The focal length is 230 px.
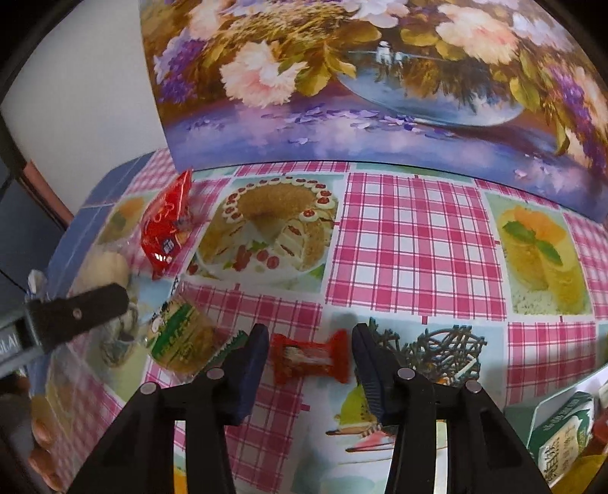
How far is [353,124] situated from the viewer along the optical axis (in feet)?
0.57

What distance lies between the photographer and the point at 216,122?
0.659 ft

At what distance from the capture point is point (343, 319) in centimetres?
13.1

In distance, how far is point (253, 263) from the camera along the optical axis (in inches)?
6.42

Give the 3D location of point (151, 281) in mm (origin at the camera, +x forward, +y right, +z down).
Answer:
(177, -141, 13)

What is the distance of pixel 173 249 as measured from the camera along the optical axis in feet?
0.57

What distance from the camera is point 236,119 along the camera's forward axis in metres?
0.19

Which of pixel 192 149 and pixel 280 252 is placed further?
pixel 192 149

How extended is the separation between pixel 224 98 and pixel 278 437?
0.927 feet

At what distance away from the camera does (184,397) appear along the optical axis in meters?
0.06

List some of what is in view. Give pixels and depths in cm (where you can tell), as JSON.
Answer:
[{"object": "green carton", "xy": [562, 437]}, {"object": "box", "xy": [551, 403]}, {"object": "small red candy", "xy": [310, 357], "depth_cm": 11.9}]

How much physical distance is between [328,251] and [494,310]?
0.12 metres

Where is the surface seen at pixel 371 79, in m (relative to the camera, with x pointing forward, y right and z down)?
(0.138, 0.051, -0.152)

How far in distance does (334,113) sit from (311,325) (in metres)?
0.17

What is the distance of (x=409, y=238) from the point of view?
149 mm

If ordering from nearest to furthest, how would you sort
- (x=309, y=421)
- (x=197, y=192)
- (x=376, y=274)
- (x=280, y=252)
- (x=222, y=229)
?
(x=309, y=421) < (x=376, y=274) < (x=280, y=252) < (x=222, y=229) < (x=197, y=192)

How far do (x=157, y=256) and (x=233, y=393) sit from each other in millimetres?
150
